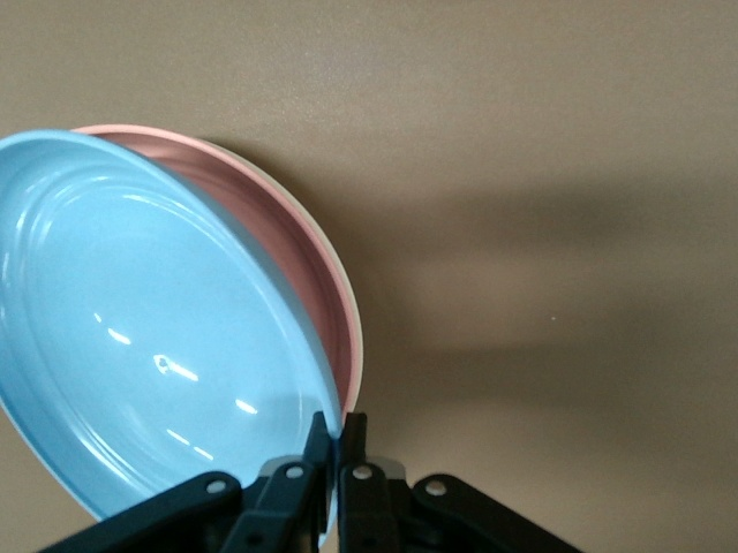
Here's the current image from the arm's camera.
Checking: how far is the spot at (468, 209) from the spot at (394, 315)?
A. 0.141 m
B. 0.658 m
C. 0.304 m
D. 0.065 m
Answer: D.
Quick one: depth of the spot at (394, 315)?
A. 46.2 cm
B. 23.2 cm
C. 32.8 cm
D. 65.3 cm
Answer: B.
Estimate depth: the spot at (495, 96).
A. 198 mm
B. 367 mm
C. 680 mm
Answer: A.
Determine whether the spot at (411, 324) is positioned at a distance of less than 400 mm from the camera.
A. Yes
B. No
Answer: A.
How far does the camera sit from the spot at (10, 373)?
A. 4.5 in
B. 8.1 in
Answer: B.
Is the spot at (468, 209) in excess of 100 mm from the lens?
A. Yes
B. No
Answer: A.
